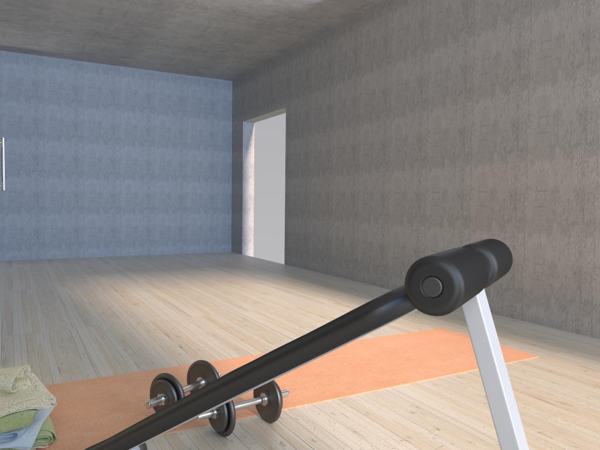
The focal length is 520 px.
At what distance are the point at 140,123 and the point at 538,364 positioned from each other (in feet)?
21.6

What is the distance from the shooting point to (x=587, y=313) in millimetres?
3250

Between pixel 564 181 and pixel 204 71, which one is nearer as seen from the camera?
pixel 564 181

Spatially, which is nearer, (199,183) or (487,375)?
(487,375)

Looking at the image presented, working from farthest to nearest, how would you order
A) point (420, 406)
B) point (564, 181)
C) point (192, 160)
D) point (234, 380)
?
point (192, 160) → point (564, 181) → point (420, 406) → point (234, 380)

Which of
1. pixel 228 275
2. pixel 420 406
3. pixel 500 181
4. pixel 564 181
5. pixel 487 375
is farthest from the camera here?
pixel 228 275

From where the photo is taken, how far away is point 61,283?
5099mm

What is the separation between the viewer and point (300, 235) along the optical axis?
6.48 m

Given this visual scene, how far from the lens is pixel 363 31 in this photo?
5.27 meters

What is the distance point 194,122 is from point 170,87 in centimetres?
63

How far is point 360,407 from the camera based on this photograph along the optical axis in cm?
208

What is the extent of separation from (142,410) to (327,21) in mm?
4704

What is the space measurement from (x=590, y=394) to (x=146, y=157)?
22.3 ft

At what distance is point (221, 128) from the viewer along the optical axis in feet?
27.3

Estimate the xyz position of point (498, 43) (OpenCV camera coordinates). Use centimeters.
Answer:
(146, -134, 382)

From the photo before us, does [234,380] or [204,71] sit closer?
[234,380]

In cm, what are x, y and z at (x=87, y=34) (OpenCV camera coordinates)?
(-250, -224, 611)

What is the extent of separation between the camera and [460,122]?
415 cm

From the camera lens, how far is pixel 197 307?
399 cm

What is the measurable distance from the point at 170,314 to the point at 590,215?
9.44ft

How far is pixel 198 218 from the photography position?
8220 millimetres

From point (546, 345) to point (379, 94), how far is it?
2.90 meters

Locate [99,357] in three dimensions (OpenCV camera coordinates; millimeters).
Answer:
(-1043, 690, 2701)
